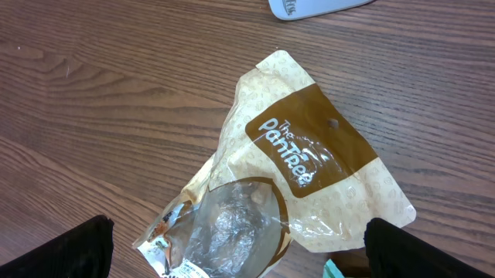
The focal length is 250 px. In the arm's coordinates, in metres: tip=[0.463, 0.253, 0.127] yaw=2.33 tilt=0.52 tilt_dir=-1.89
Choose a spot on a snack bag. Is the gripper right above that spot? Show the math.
Snack bag: at (295, 182)
Where the gripper would land: (277, 190)
Offset right in the picture: about 0.011 m
Offset up in the picture: about 0.006 m
Picture right, in the arm's axes = (cos(yaw), sin(yaw)) = (cos(2.33), sin(2.33)) = (-0.688, 0.725)
Picture up, in the arm's axes = (-sin(yaw), cos(yaw)) = (-0.725, -0.688)
Move = offset right * picture right + offset up * picture up = 0.011 * (-0.688, 0.725) + 0.006 * (-0.725, -0.688) = (-0.012, 0.004) m
New position = tip + move = (0.463, 0.253) + (-0.012, 0.004) = (0.451, 0.257) m
Length of the move = sqrt((-0.012)^2 + 0.004^2) = 0.013 m
Lined up (within 0.02 m)? 0.013 < 0.02, so yes
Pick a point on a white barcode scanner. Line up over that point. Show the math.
White barcode scanner: at (295, 12)
Where the gripper would land: (277, 190)
Offset right in the picture: about 0.010 m
Offset up in the picture: about 0.144 m
Picture right, in the arm's axes = (cos(yaw), sin(yaw)) = (cos(2.33), sin(2.33)) = (-0.688, 0.725)
Picture up, in the arm's axes = (-sin(yaw), cos(yaw)) = (-0.725, -0.688)
Move = offset right * picture right + offset up * picture up = 0.010 * (-0.688, 0.725) + 0.144 * (-0.725, -0.688) = (-0.111, -0.092) m
New position = tip + move = (0.463, 0.253) + (-0.111, -0.092) = (0.352, 0.161) m
Length of the move = sqrt((-0.111)^2 + (-0.092)^2) = 0.144 m
Lined up already (within 0.02 m)? 0.144 >= 0.02, so no
